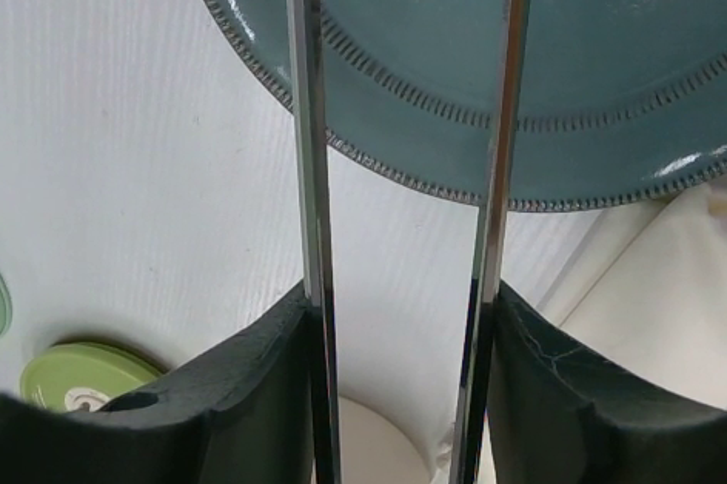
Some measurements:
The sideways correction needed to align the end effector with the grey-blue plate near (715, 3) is 8.9 centimetres right.
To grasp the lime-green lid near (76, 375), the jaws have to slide left.
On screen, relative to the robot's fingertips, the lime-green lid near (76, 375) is lower.
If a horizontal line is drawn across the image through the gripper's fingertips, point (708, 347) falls below it.
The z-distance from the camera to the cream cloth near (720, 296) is 20.4 centimetres.
